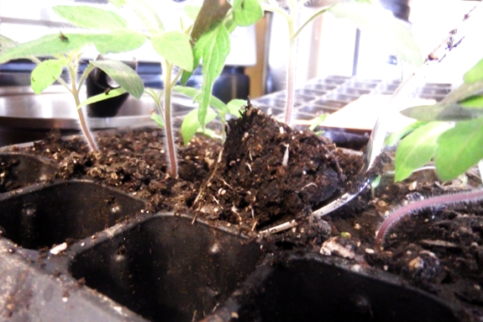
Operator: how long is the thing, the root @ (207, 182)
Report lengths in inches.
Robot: 0.8
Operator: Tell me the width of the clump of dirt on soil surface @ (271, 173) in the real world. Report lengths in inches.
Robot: 1.6
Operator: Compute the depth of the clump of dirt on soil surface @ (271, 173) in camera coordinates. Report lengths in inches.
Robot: 4.7
